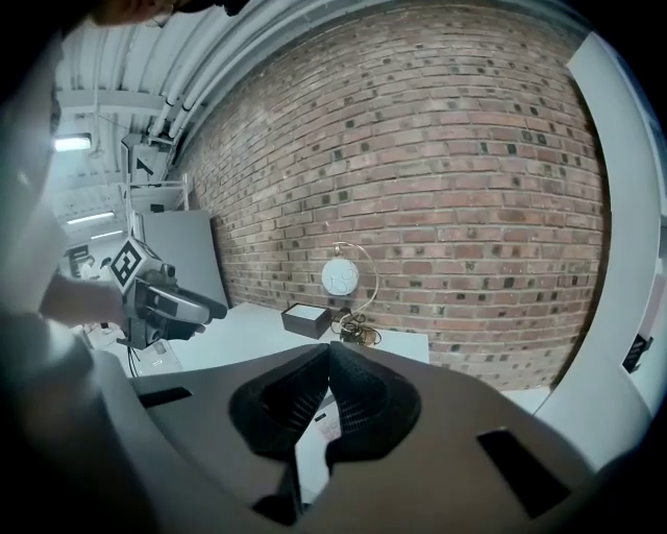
The surface at (466, 270) is how far from the camera?
About 0.456 m
Measure how far the surface at (466, 270) and the surface at (356, 315) are from each other.
About 0.475 m
please estimate depth for the surface at (356, 315)
About 0.685 m
For this photo, is the surface at (268, 310) or the surface at (468, 245) closer to the camera?
The surface at (468, 245)
quick check: the surface at (217, 231) or the surface at (343, 298) closer to cam?
The surface at (343, 298)
Compute the depth of the surface at (241, 209) in camera coordinates.
About 0.905 m
how far the surface at (268, 310) from the surface at (217, 231)
About 0.791 m
